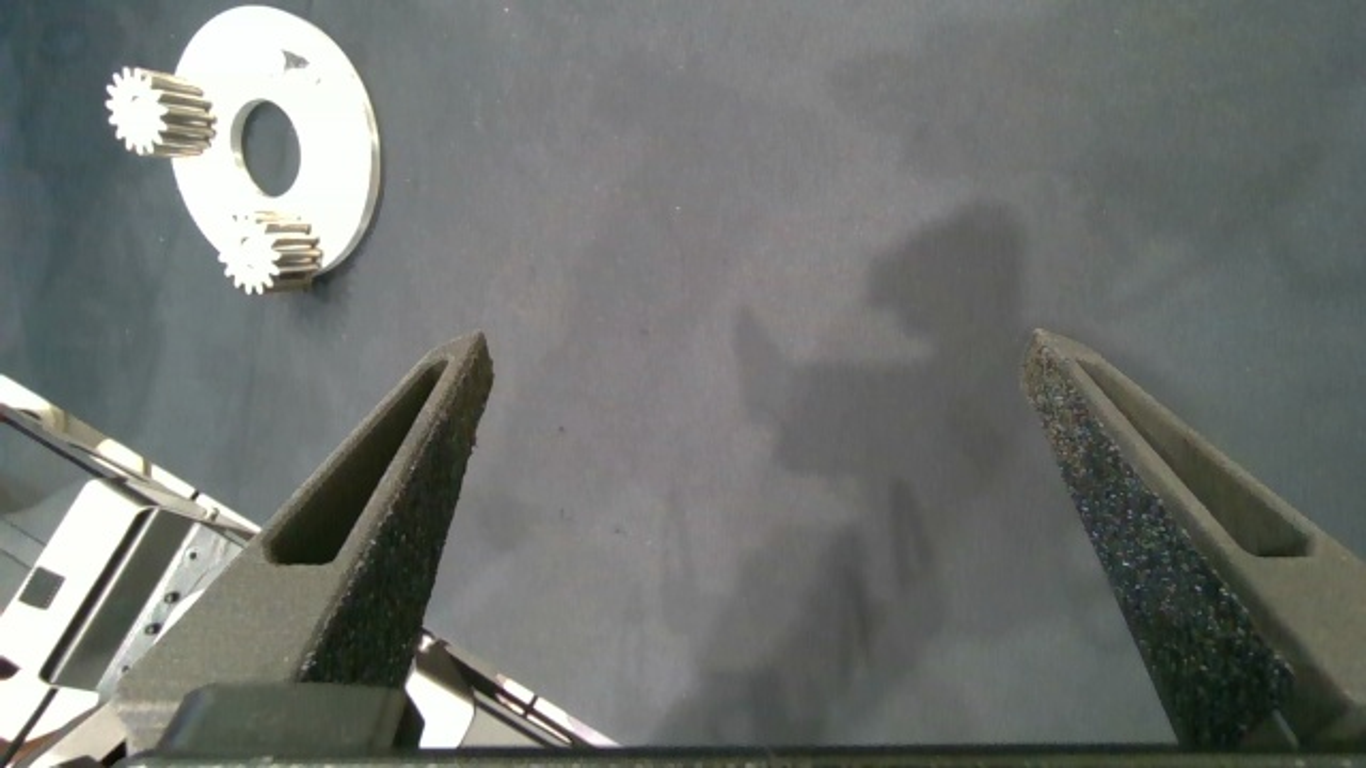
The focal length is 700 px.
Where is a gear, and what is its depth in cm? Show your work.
Location: (159, 105)
Opposite edges: (156, 154), (165, 73)
Apparent span = √((165 − 156)² + (154 − 73)²) = 81 px
Physical span ≈ 4.1 cm
Distance = focal length × physical span / apparent span = 700 × 4.1 / 81 = 35.4 cm
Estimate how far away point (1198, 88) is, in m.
0.240
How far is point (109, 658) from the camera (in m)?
0.533
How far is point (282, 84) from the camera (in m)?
0.351
